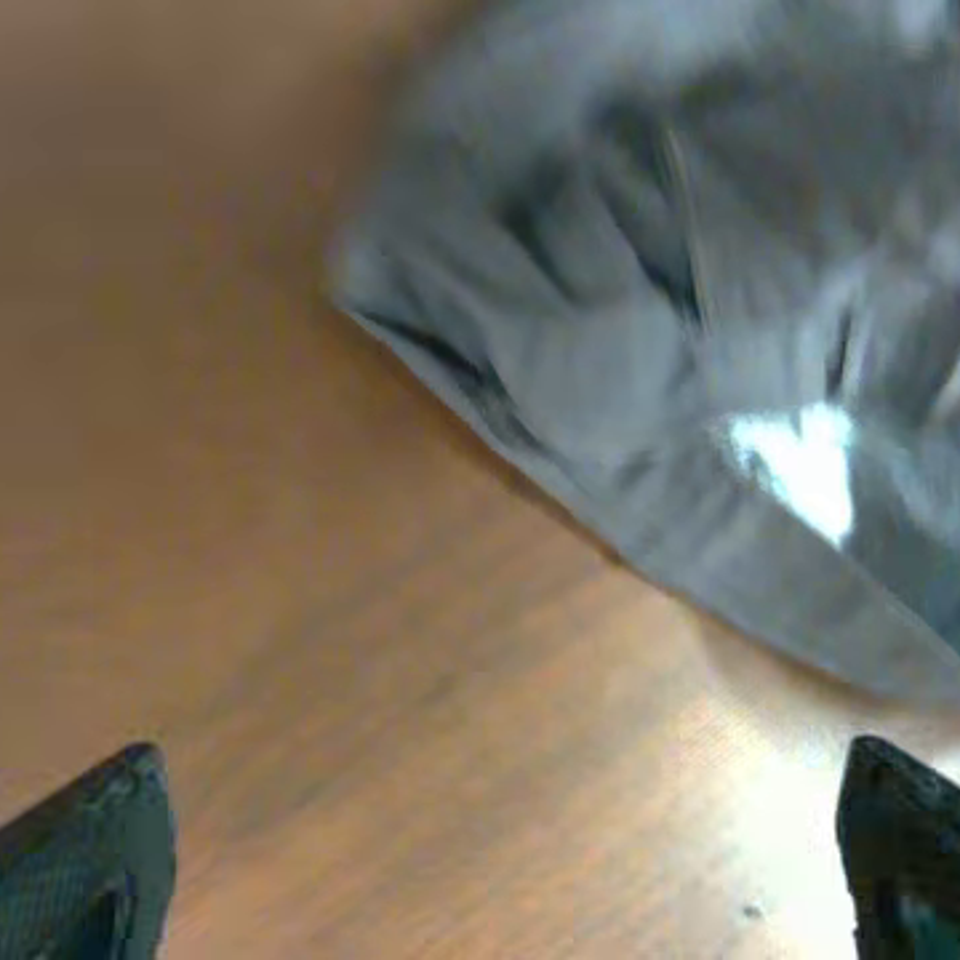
Fingertips to the grey fabric at (x=780, y=252), what's the distance?
A) 0.25 metres
B) 0.15 metres
C) 0.40 metres
D) 0.65 metres

A) 0.25 metres

